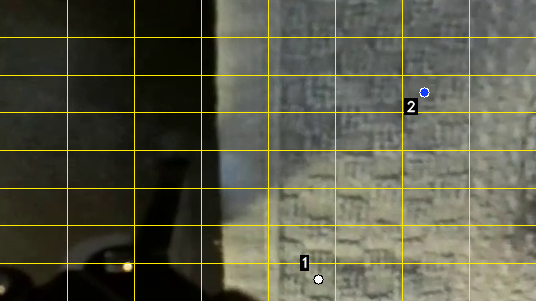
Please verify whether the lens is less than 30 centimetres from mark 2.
yep

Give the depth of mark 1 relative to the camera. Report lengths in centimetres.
16.1 centimetres

